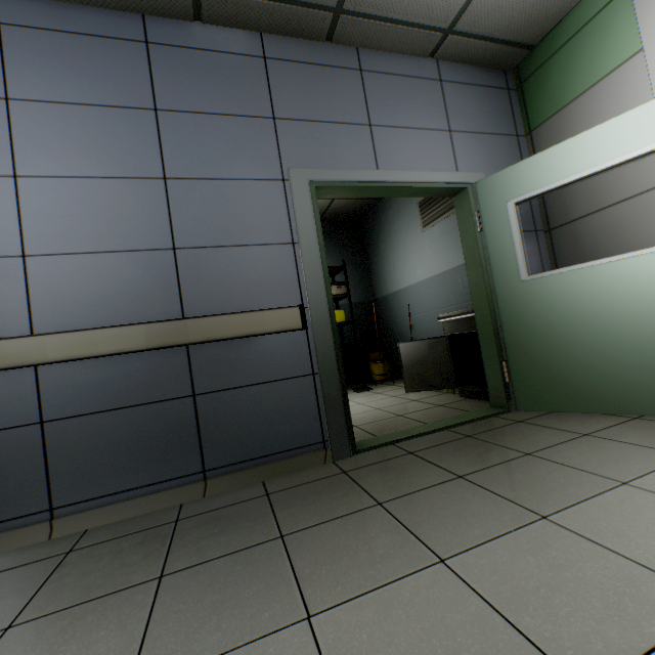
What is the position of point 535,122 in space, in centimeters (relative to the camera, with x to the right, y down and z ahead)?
(202, -199, 318)

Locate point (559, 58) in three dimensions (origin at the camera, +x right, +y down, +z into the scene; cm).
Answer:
(206, -238, 291)

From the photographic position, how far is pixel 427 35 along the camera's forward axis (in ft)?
9.10

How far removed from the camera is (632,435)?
6.56ft

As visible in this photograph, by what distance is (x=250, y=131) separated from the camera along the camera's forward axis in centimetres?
243

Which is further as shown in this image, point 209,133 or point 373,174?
point 373,174

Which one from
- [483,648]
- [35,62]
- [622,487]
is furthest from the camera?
[35,62]

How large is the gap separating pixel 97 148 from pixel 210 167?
68 centimetres

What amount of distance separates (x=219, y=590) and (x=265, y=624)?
0.28m

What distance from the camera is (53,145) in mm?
2031

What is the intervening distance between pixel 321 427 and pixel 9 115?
9.11 feet

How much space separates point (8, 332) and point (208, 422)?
48.4 inches

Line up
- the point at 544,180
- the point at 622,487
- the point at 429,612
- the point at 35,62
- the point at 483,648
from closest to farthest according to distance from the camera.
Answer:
the point at 483,648, the point at 429,612, the point at 622,487, the point at 35,62, the point at 544,180

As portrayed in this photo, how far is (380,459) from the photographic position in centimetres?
226

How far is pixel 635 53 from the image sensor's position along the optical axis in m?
2.42

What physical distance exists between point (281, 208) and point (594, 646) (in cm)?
254

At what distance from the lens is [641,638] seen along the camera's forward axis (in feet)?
2.64

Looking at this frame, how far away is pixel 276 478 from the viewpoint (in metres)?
2.20

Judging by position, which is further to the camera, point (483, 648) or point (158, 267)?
point (158, 267)

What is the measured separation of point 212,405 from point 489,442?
1895 mm

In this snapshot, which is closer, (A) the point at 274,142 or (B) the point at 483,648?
(B) the point at 483,648

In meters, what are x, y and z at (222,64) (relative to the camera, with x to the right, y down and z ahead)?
(-0.77, -1.94, 2.41)

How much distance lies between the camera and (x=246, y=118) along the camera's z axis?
95.6 inches
